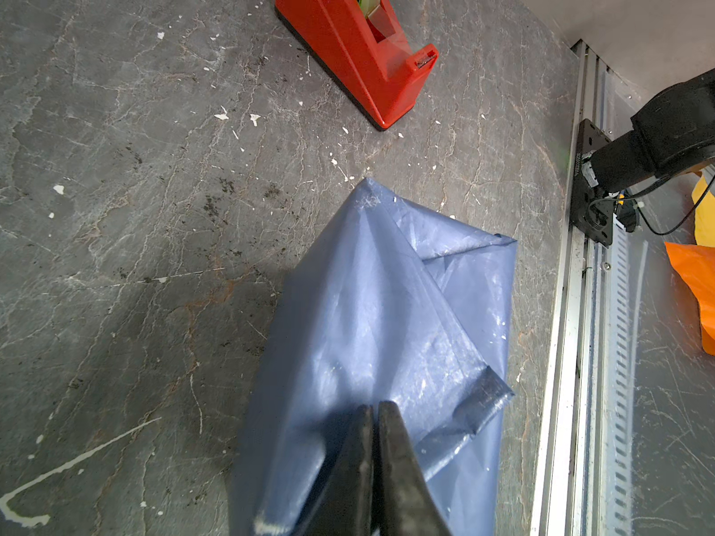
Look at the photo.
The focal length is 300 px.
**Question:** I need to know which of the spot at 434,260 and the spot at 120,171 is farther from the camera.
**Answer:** The spot at 120,171

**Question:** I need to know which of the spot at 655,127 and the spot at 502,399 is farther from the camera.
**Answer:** The spot at 655,127

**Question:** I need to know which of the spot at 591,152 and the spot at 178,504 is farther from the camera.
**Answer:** The spot at 591,152

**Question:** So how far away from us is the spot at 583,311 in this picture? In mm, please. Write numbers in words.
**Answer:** Three hundred thirty-nine millimetres

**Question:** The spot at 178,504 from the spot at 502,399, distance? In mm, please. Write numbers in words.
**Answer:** One hundred eighty-five millimetres

